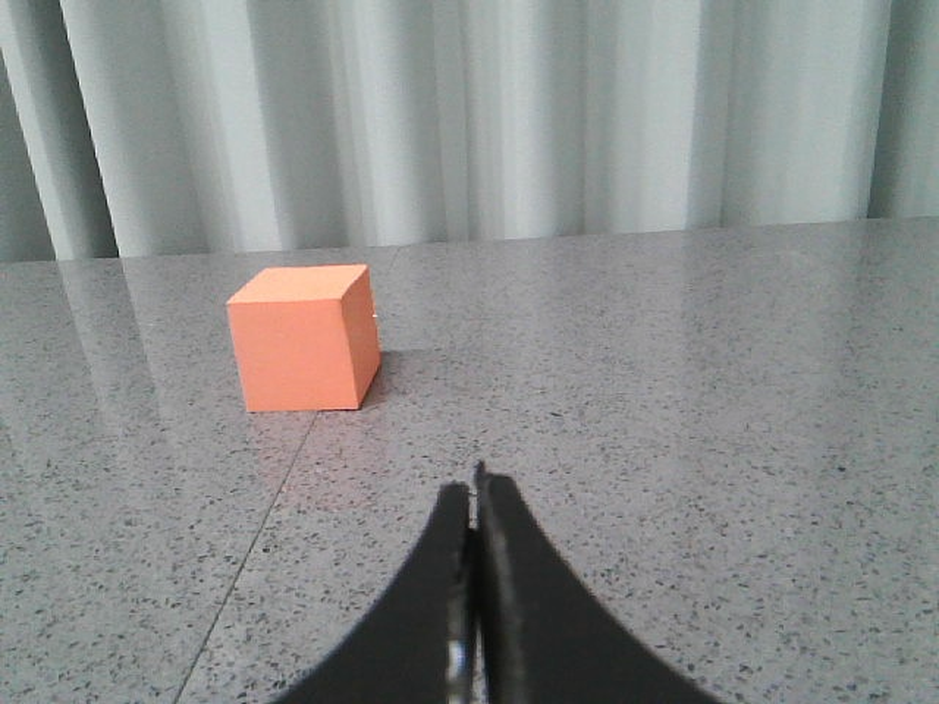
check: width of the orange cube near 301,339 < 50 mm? no
